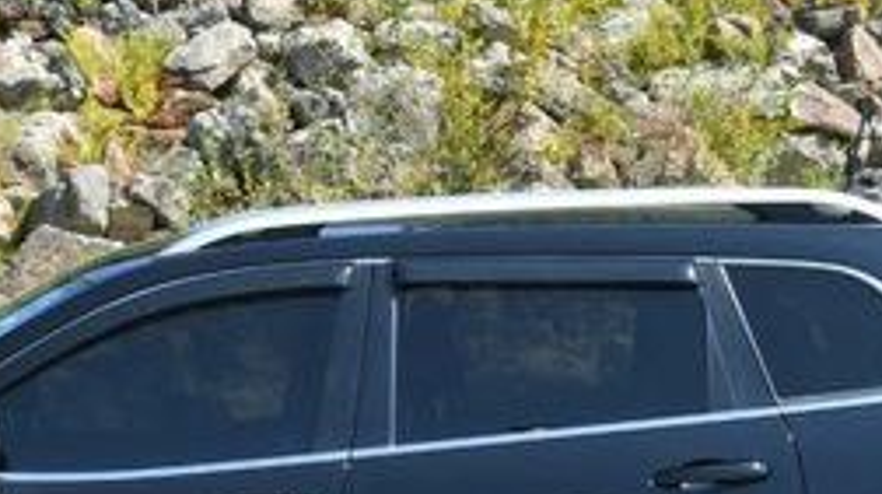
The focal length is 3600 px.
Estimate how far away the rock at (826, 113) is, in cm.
1645.3
